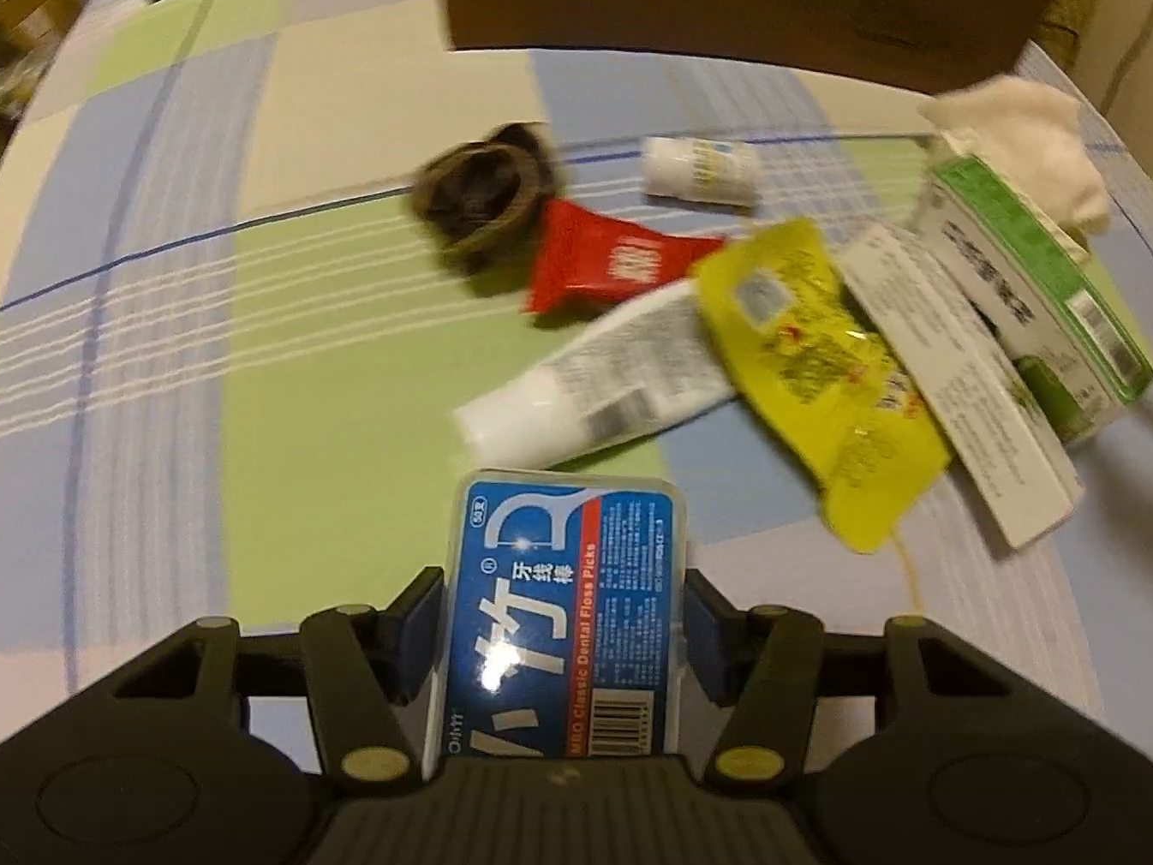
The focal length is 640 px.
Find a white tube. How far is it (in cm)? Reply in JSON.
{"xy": [639, 372], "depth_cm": 19.8}
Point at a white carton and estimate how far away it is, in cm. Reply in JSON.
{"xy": [1000, 434], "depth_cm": 17.7}
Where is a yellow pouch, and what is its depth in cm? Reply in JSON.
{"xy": [825, 380], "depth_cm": 19.8}
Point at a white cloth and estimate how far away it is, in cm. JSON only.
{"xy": [1019, 125], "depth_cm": 22.8}
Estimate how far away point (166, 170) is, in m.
0.263
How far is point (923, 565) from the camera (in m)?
0.193
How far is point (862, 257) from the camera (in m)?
0.214
